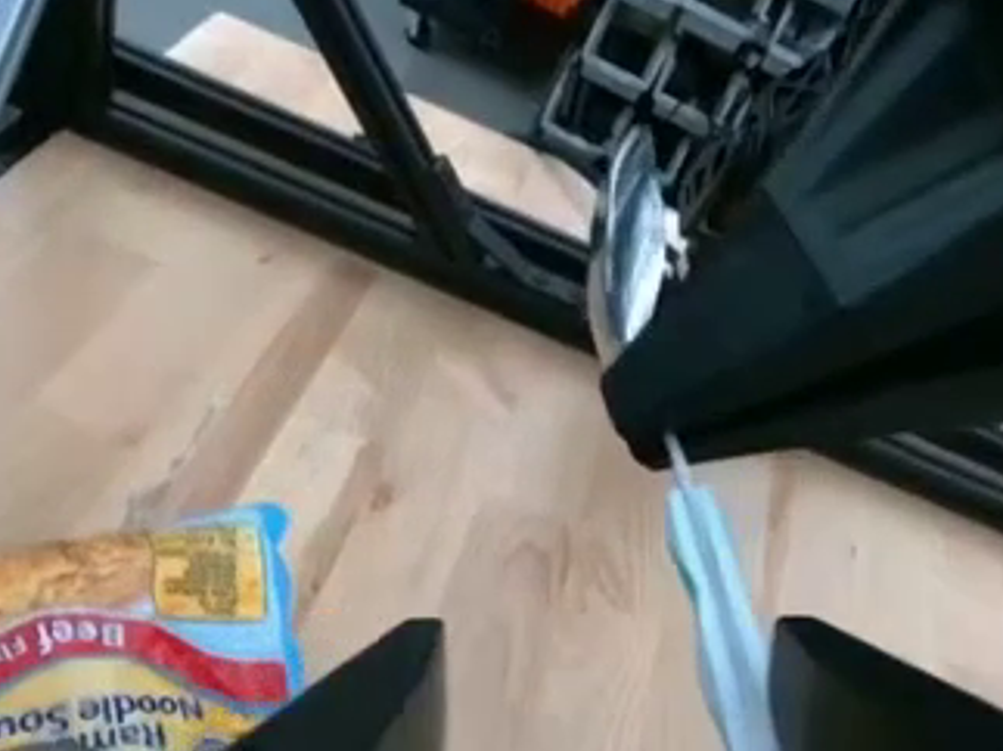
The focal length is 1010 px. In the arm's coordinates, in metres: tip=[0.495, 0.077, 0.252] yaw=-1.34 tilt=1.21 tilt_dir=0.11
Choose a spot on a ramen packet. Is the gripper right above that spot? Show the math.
Ramen packet: pixel (69, 681)
Spot straight below the gripper: below the image
Error right in the image ≈ -0.085 m
Error up in the image ≈ 0.109 m
Image right, in the arm's axes = (cos(yaw), sin(yaw)) = (cos(-1.34), sin(-1.34)) = (0.229, -0.973)
Image up, in the arm's axes = (-sin(yaw), cos(yaw)) = (0.973, 0.229)
Move = error right × image right + error up × image up = -0.085 × (0.229, -0.973) + 0.109 × (0.973, 0.229) = (0.087, 0.108) m
Goal = tip + move = (0.495, 0.077) + (0.087, 0.108) = (0.582, 0.185) m
Length of the move = √(0.087² + 0.108²) = 0.139 m
Lined up (within 0.02 m)? 0.139 ≥ 0.02, so no
